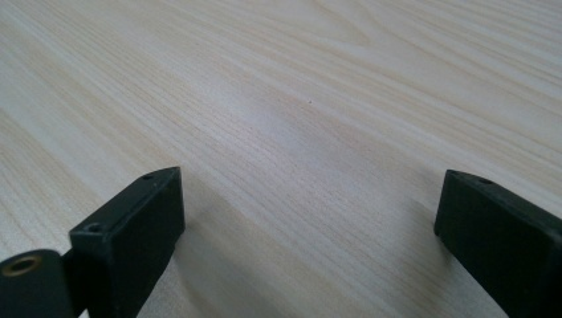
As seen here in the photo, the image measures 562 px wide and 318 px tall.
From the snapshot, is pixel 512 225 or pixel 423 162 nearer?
pixel 512 225

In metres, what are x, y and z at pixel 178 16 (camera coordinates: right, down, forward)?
(-0.055, -0.076, 0.153)

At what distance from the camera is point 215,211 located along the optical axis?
103 mm

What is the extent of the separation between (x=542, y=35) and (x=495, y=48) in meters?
0.028

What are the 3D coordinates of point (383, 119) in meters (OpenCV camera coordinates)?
(0.043, -0.016, 0.121)

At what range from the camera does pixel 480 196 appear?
0.070m

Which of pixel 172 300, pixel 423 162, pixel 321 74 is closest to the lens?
pixel 172 300

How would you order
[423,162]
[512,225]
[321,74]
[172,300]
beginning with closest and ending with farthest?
[512,225], [172,300], [423,162], [321,74]

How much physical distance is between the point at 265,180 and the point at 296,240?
0.97 inches

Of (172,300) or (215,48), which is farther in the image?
(215,48)

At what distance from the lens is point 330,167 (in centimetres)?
11.1

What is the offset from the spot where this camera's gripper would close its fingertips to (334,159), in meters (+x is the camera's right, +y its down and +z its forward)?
(0.012, -0.006, 0.000)

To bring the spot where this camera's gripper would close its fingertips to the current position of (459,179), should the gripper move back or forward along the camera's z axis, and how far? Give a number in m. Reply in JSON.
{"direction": "back", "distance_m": 0.035}

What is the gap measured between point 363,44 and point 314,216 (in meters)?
0.092

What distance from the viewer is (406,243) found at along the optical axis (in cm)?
9.7

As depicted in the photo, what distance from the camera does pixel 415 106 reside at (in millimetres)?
125

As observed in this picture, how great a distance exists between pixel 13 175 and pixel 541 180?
0.199m

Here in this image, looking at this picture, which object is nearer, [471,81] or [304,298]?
[304,298]

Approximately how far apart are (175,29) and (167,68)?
2.7cm

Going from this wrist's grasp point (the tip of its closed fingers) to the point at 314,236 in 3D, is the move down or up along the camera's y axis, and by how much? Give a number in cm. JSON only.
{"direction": "down", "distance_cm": 2.0}

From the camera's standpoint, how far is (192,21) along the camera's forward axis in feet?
0.494

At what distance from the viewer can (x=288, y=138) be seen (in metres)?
0.117

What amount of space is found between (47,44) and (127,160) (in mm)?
87

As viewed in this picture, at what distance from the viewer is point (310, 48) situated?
0.463 ft

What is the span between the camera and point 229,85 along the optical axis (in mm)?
130

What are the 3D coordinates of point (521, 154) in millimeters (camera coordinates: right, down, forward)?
(96, -2, 113)

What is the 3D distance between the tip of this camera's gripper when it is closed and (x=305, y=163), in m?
0.005
